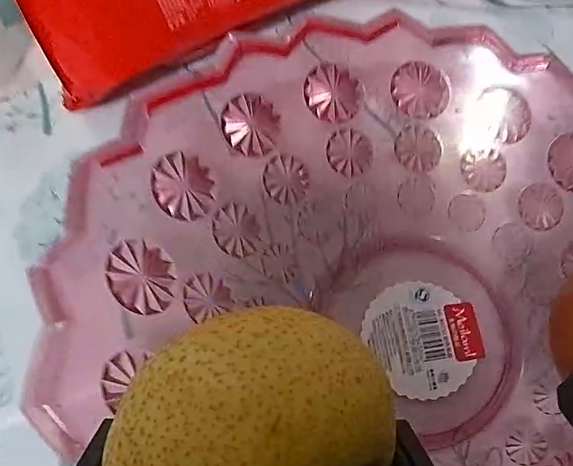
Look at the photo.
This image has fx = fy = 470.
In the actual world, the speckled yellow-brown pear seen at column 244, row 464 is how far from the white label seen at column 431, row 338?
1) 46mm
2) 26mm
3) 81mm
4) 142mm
4
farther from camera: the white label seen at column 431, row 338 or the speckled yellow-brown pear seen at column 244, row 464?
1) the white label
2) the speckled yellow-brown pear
1
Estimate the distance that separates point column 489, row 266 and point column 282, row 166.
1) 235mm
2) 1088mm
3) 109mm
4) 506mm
3
